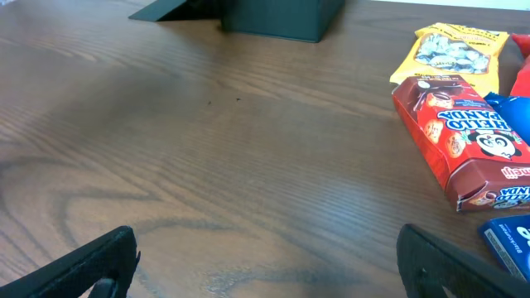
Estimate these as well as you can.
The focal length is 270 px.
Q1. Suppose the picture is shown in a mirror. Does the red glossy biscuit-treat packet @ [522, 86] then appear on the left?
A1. yes

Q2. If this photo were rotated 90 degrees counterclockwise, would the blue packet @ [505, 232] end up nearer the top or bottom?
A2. top

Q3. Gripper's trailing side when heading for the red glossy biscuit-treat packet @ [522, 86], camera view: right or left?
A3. left

